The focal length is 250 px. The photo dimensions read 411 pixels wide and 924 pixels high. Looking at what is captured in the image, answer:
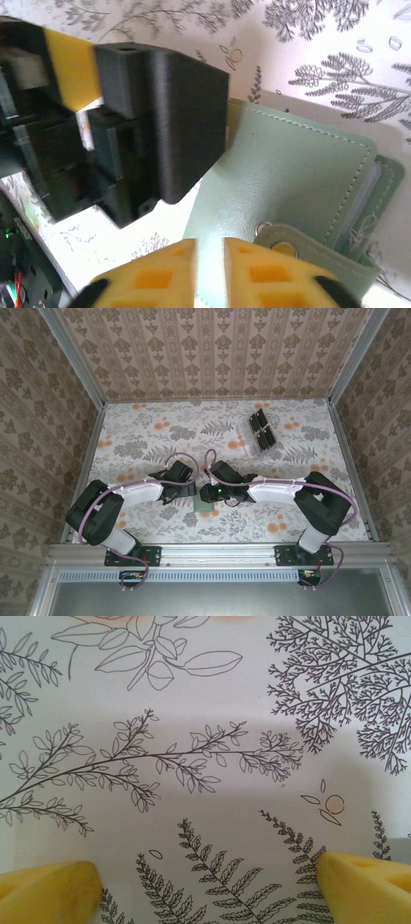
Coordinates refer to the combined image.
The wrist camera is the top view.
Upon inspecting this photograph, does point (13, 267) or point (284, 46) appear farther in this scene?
point (13, 267)

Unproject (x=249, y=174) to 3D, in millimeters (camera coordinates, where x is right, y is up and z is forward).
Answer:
(19, -9, 115)

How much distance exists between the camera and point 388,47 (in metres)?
0.10

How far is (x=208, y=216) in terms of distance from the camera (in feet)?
0.42

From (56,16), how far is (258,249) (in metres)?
0.30

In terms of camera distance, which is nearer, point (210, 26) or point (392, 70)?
point (392, 70)

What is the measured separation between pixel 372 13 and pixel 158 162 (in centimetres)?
10.7

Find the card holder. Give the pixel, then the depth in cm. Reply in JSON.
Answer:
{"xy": [283, 167], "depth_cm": 10.6}

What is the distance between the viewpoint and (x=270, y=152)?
11.0 cm

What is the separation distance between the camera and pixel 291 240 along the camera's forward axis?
95mm

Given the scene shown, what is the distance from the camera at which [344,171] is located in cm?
9.4

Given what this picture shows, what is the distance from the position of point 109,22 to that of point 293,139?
185mm

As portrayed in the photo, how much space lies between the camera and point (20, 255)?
280mm

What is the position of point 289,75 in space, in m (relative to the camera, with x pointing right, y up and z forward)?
(0.040, 0.039, 0.123)

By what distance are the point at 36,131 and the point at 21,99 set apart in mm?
11

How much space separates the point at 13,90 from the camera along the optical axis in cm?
7.5

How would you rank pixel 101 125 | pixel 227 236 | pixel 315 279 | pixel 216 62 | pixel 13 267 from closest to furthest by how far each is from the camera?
pixel 315 279 → pixel 101 125 → pixel 227 236 → pixel 216 62 → pixel 13 267

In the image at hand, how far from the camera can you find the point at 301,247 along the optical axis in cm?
9.4
